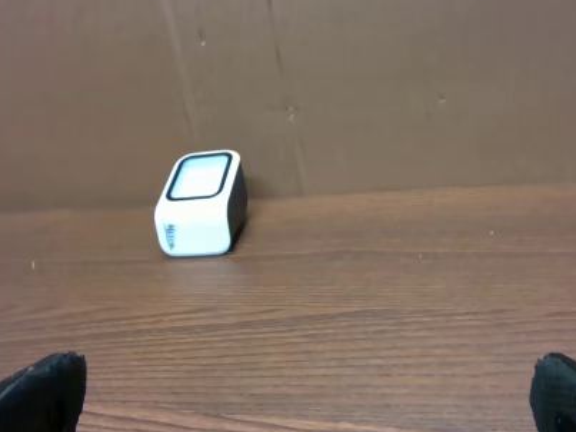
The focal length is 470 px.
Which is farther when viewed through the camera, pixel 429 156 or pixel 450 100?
pixel 429 156

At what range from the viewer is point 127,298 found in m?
0.492

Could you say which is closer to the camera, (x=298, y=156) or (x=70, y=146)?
(x=298, y=156)

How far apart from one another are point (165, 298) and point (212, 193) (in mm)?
131

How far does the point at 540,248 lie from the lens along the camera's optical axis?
1.454 feet

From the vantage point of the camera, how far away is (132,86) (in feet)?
2.178

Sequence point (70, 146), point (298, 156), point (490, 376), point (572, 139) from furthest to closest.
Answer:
point (70, 146) > point (298, 156) > point (572, 139) > point (490, 376)

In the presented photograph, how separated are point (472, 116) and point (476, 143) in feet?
0.118

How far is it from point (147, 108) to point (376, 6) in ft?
1.139

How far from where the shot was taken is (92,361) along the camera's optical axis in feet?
1.344

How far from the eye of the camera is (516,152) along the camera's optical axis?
563 mm

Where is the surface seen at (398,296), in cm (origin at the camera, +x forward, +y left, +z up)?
(41.5, -10.0, -7.3)

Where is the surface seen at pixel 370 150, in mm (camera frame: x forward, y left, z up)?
(613, -111, 87)

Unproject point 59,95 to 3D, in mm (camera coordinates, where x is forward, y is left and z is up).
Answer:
(704, 344, 182)

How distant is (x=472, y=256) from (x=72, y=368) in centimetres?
42.3

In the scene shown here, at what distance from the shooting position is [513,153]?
1.854ft

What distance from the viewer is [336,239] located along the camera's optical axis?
0.531 meters

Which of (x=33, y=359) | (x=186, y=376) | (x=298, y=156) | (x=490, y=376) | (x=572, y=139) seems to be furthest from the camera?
(x=298, y=156)

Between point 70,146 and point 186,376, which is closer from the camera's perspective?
point 186,376

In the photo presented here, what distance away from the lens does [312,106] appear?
606mm

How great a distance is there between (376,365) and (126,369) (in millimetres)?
207

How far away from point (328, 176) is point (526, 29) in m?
0.298

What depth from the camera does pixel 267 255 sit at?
52.4 cm
